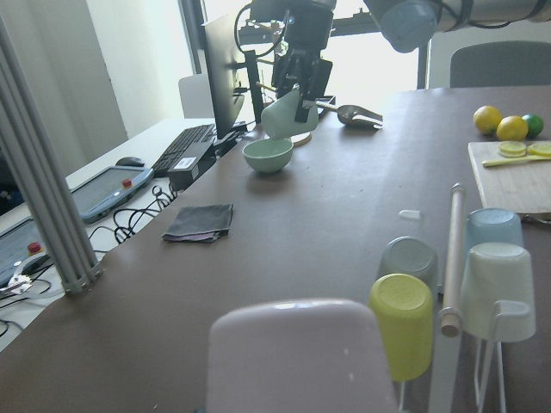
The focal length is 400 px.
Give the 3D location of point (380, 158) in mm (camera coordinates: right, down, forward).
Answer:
(266, -127, 1016)

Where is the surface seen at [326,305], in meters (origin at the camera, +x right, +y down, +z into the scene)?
(0.017, 0.033, 0.137)

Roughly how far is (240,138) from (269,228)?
2.154ft

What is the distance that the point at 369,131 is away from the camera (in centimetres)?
119.2

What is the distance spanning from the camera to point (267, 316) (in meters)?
0.135

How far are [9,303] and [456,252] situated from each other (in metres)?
0.884

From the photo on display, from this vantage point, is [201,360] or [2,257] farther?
[2,257]

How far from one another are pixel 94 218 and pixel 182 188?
26.7 cm

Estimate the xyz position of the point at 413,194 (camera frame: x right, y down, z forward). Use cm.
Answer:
(29.1, -3.1, 84.7)

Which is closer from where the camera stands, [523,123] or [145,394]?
[145,394]

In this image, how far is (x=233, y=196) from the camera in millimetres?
951

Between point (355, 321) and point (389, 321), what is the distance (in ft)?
0.834

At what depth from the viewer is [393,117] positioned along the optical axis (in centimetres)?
126.5

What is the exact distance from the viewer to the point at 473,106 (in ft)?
4.121

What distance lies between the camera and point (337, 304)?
0.453 feet

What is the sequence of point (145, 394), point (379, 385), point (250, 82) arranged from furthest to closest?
1. point (250, 82)
2. point (145, 394)
3. point (379, 385)

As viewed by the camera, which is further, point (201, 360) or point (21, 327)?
point (21, 327)

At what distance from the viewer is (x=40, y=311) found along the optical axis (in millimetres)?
827

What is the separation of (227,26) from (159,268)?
2.973 ft

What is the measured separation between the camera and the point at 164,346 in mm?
573

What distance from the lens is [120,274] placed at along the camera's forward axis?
742 millimetres

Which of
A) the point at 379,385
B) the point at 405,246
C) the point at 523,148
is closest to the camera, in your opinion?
the point at 379,385

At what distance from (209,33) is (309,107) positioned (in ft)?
2.025
